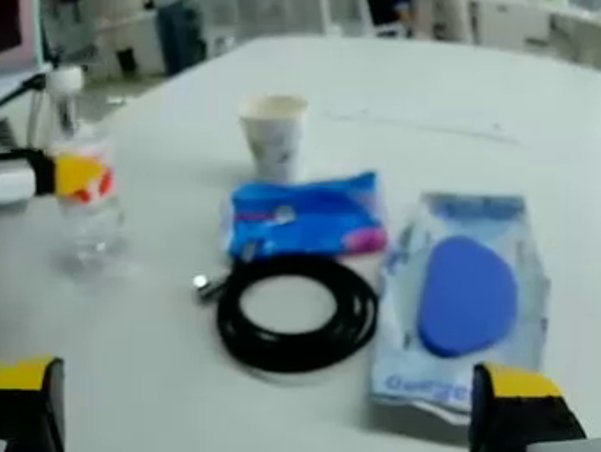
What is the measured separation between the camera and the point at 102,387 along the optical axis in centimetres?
21.6

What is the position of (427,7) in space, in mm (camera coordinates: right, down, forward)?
(939, -1499, 2195)

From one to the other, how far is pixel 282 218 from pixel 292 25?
147.3 cm

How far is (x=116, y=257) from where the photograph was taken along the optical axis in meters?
0.324

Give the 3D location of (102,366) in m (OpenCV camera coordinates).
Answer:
(-0.140, 0.105, 0.230)

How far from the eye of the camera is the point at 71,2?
13.699ft

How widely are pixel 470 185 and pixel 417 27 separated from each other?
246.4cm

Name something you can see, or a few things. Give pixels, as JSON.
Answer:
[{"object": "cable coil", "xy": [296, 310]}]

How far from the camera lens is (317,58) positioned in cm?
81.0

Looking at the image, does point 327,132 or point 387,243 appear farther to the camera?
point 327,132

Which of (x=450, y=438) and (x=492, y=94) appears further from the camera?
(x=492, y=94)

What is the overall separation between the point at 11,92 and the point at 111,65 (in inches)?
190.78

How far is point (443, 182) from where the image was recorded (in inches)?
14.80

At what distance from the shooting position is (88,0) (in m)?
4.244

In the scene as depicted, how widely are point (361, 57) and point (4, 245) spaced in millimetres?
798

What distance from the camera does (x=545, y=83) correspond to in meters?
0.616

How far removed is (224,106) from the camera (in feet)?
2.000

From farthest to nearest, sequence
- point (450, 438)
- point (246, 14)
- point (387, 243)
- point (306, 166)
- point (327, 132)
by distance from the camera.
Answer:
point (246, 14) → point (327, 132) → point (306, 166) → point (387, 243) → point (450, 438)
